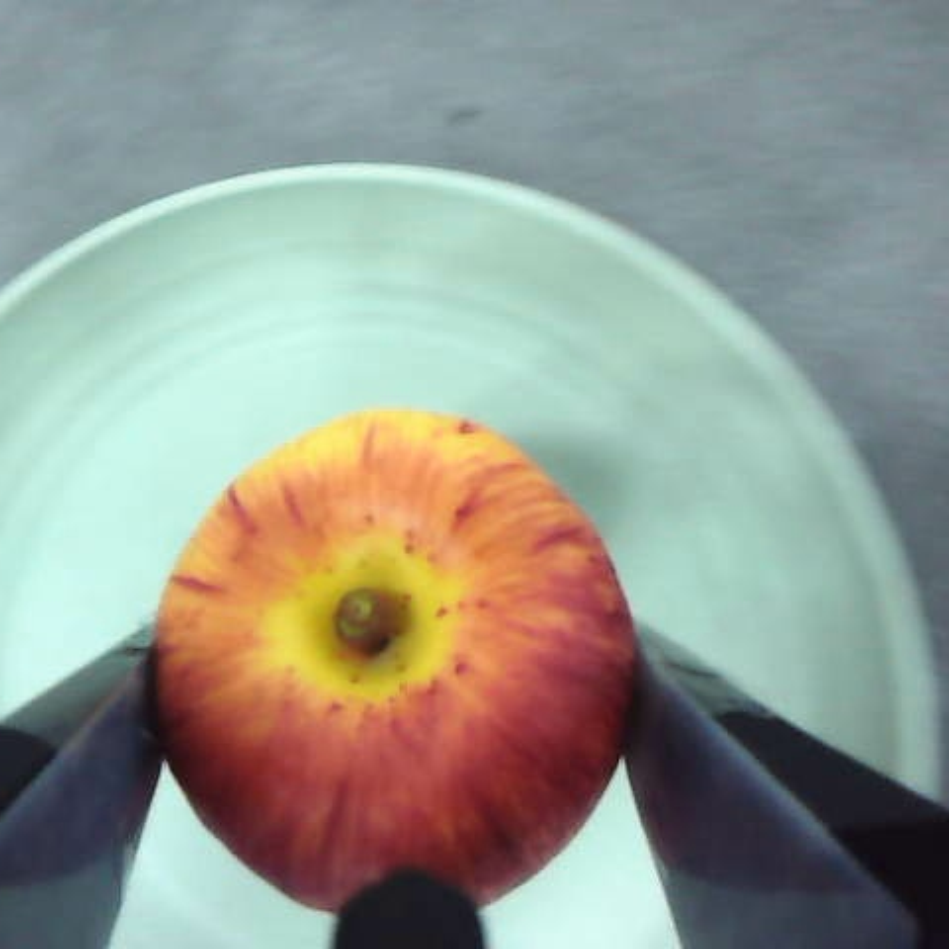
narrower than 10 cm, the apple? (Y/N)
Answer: Y
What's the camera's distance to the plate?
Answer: roughly 19.7 cm
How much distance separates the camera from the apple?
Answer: roughly 11.2 cm
